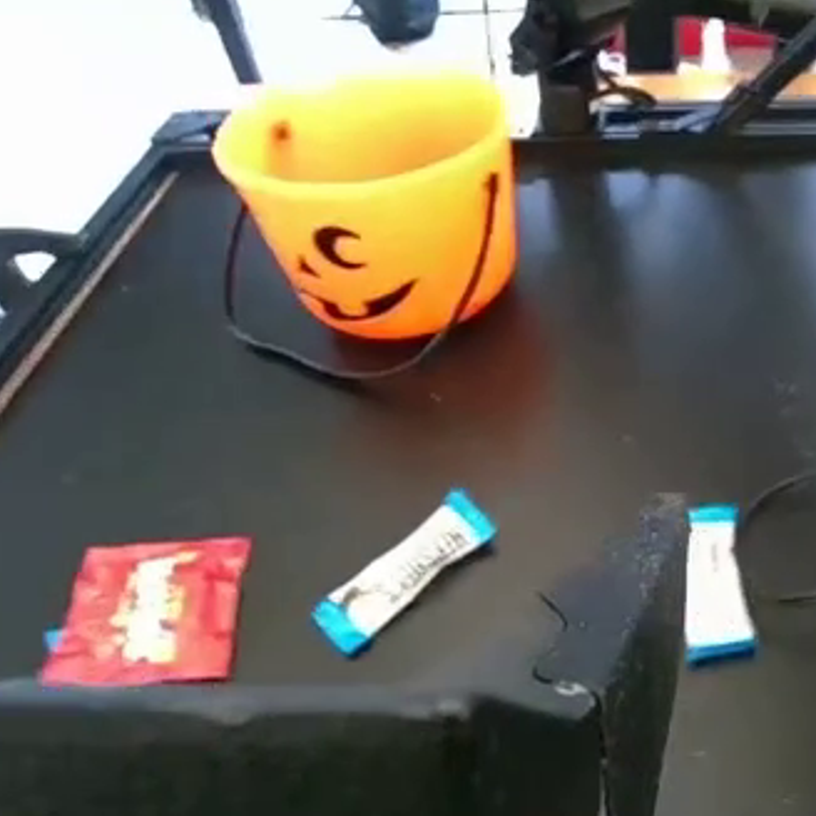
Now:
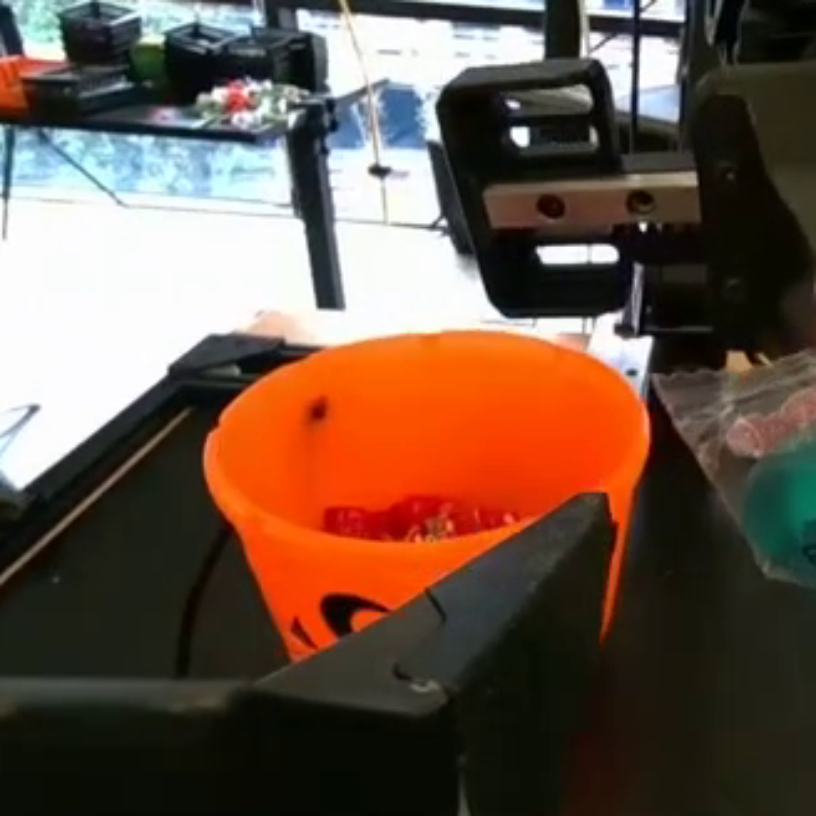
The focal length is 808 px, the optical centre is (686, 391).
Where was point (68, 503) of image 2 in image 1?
[111, 240]
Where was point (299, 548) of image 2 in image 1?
[293, 200]
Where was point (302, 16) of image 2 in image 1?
out of view
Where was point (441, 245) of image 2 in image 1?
[359, 33]
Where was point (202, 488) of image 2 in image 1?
[206, 223]
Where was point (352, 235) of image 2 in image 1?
[264, 33]
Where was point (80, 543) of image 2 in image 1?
[130, 265]
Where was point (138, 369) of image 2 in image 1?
[87, 194]
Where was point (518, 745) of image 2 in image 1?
on the gripper
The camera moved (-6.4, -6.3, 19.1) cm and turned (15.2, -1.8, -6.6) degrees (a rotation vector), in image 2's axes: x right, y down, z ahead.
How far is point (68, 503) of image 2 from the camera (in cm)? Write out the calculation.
Same point in image 1: (111, 240)
Lens distortion: too large to triangulate
Depth ~ 46.4 cm
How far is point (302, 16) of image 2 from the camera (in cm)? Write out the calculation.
Same point in image 1: out of view, so can't triangulate
Depth ~ 300.6 cm
